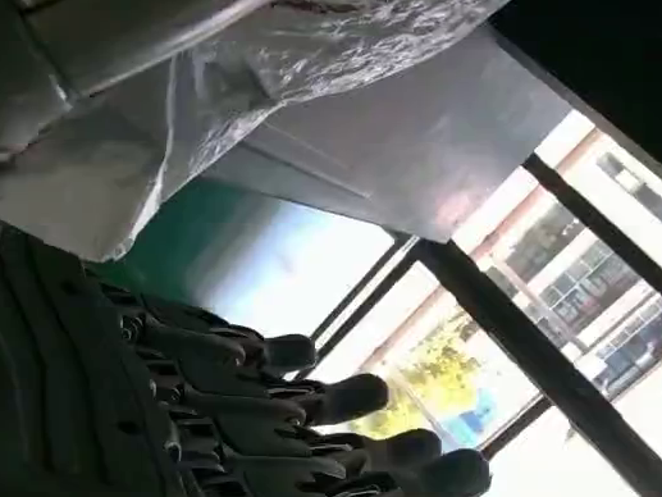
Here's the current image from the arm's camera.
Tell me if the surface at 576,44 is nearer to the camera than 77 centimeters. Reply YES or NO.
YES

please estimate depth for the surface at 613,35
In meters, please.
approx. 0.322 meters

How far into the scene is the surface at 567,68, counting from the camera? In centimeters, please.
approx. 33.4 centimeters

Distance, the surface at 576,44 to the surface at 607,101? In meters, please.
approx. 0.042 meters

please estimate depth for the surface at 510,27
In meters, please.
approx. 0.353 meters

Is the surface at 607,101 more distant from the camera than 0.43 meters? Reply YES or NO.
NO

